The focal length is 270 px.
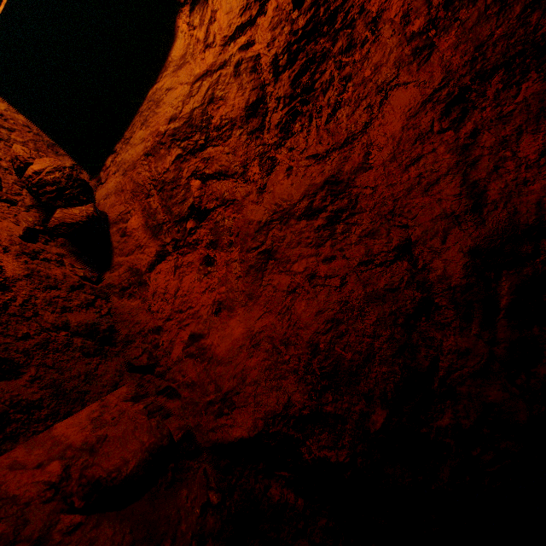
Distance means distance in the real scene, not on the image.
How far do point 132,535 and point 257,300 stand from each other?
30.4 inches

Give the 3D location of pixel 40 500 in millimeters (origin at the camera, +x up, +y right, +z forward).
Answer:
(-560, -572, 672)

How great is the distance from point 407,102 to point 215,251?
3.48ft

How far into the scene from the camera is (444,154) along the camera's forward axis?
1.05 metres

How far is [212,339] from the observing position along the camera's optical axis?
117cm

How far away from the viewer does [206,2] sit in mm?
1545

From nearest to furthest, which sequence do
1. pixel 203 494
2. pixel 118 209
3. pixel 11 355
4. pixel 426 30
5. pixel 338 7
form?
pixel 203 494 < pixel 11 355 < pixel 426 30 < pixel 338 7 < pixel 118 209

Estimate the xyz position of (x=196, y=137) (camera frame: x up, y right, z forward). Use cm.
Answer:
(74, -42, 149)

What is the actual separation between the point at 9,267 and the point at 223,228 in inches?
34.9

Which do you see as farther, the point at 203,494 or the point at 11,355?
the point at 11,355

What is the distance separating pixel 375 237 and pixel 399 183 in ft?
0.78

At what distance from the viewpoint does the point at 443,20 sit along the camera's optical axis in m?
1.07

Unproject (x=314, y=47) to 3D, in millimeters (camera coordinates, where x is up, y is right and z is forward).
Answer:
(1075, 197, 1301)

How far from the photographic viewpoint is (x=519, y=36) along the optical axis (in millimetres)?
979

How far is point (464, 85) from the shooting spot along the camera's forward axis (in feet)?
3.47

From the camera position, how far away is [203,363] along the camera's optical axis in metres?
1.11

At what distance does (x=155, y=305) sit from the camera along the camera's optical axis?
137 centimetres

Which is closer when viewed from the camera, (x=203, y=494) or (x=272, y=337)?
(x=203, y=494)

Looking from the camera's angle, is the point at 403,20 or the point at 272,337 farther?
the point at 403,20

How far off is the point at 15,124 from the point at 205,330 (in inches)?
70.0

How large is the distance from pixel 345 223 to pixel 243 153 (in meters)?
0.65

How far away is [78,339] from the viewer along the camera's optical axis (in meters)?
1.15

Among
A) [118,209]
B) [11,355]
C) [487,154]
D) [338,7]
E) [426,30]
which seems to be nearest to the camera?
[11,355]
